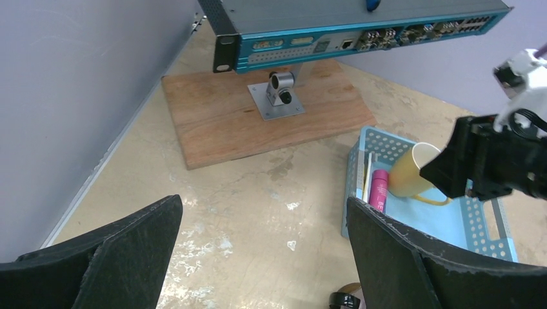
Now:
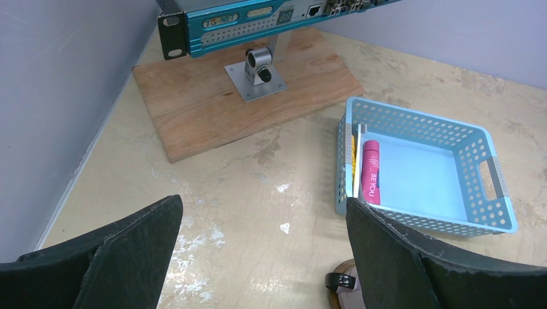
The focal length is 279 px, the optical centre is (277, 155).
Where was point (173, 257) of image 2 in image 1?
[181, 261]
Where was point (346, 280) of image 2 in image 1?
[351, 301]
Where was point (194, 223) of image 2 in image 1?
[204, 230]
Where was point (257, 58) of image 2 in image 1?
[281, 80]
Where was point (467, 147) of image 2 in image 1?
hidden
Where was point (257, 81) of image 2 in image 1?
[277, 102]
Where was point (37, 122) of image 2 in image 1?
[73, 117]
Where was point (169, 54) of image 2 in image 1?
[218, 68]
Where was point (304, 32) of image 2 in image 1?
[324, 62]
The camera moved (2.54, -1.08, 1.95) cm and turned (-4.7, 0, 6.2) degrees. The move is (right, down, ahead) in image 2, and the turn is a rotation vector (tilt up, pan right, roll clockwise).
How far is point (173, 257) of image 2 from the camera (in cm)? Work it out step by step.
Match in image 1: (181, 261)
Lens distortion: small
With the camera's turn undone = (181, 261) rotated by (4.7, 0, -6.2) degrees = (194, 245)
Disparity in x = 194 - 173 = 21 px
Pixels from centre = 194 - 277 = -83 px
Depth = (focal length · move right - pixels from centre · move ahead) / disparity = (279 · 2.54 - (-83) · 1.95) / 21 = (708.66 - (-161.85)) / 21 = 870.51 / 21 = 41.5 cm
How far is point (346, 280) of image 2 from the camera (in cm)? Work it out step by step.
Match in image 1: (351, 301)
Lens distortion: small
With the camera's turn undone = (351, 301) rotated by (4.7, 0, -6.2) degrees = (362, 265)
Disparity in x = 362 - 346 = 16 px
Pixels from centre = 362 - 277 = 85 px
Depth = (focal length · move right - pixels from centre · move ahead) / disparity = (279 · 2.54 - 85 · 1.95) / 16 = (708.66 - 165.75) / 16 = 542.91 / 16 = 33.9 cm
